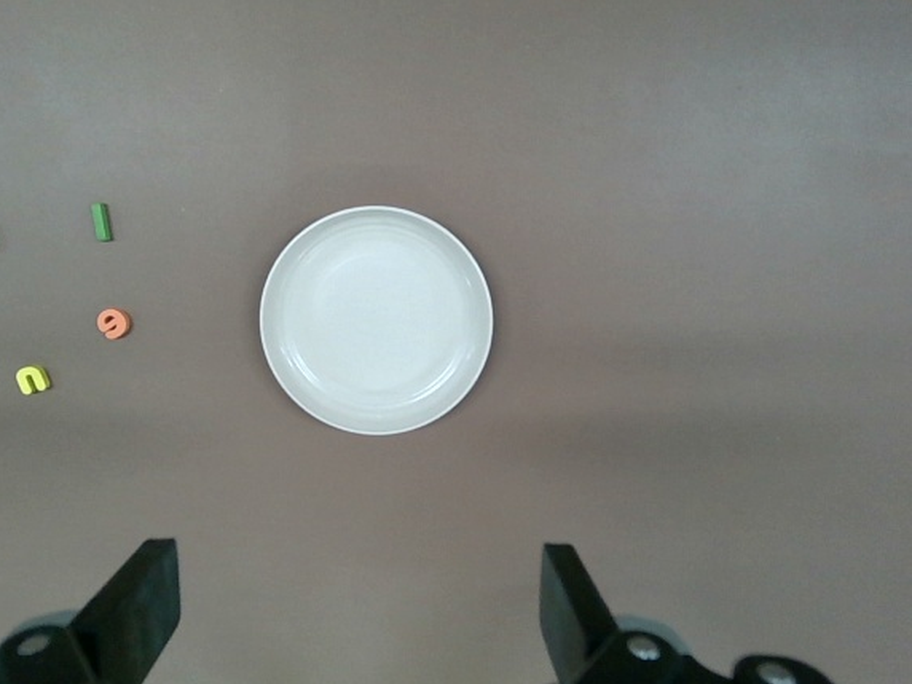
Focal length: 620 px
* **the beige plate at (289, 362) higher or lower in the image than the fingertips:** higher
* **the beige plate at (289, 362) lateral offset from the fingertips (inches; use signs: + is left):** +3
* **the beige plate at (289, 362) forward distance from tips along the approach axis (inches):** 15
